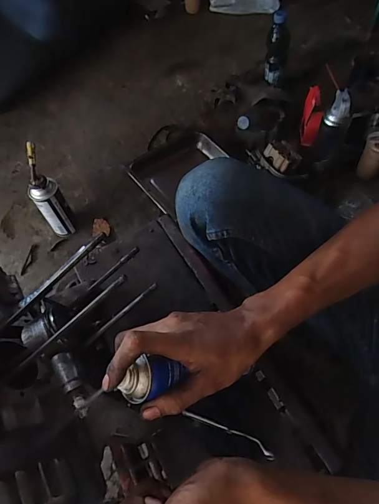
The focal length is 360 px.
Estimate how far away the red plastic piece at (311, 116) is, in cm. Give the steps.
Edges: (317, 85), (307, 147)
True span ~ 16.8 cm
Span in pixels = sqrt((317 - 307)**2 + (147 - 85)**2) = 63 px
Depth = focal length * true span / span in pixels = 360 * 16.8 / 63 = 96.0 cm
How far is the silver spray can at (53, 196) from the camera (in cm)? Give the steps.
Edges: (25, 145), (75, 230)
True span ~ 24.0 cm
Span in pixels = sqrt((75 - 25)**2 + (230 - 145)**2) = 99 px
Depth = focal length * true span / span in pixels = 360 * 24.0 / 99 = 87.3 cm
